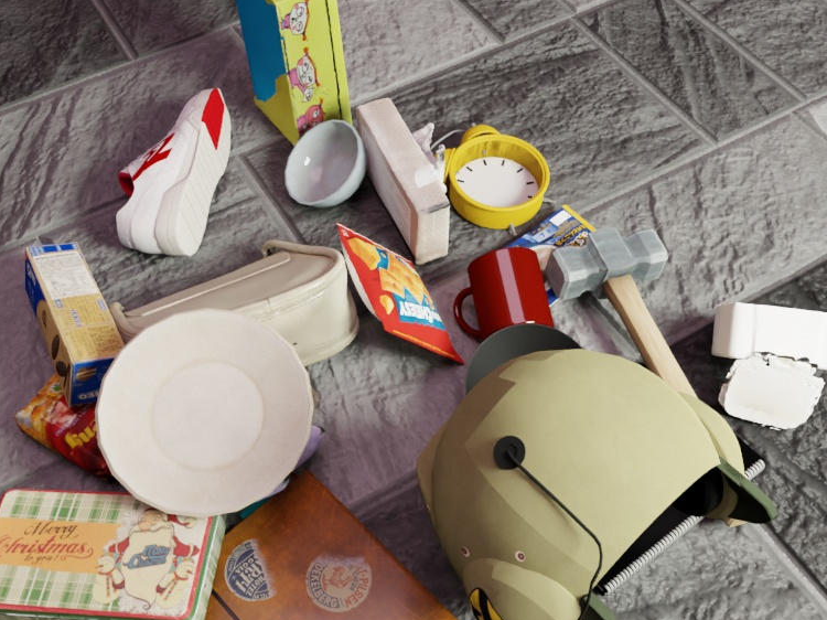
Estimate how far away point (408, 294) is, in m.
1.005
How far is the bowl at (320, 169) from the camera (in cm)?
115.9
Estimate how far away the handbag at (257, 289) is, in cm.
102.7
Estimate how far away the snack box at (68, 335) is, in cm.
101.4
